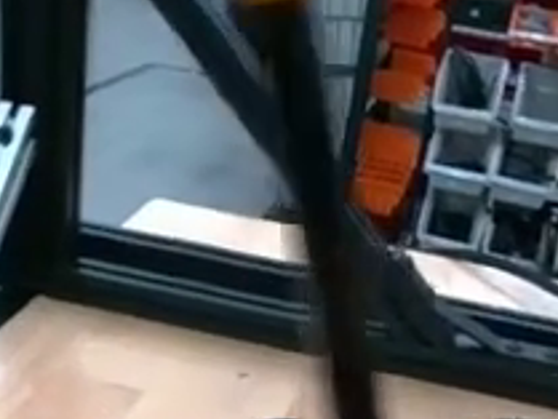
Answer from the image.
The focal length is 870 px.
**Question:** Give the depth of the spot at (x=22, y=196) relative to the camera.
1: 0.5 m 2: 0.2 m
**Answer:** 1

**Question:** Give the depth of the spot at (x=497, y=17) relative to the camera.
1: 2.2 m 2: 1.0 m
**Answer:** 1

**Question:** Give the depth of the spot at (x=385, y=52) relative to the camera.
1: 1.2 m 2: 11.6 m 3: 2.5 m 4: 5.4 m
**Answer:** 3

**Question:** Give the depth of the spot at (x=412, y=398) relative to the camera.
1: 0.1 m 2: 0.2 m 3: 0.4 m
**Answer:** 3

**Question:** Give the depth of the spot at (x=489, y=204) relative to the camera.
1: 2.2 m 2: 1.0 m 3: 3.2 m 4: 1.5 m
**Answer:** 1

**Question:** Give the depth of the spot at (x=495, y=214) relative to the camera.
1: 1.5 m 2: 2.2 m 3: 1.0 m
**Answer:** 2

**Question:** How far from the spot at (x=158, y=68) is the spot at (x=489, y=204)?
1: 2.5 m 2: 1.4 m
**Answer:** 1

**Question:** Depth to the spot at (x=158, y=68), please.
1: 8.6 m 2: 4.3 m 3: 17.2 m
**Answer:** 2

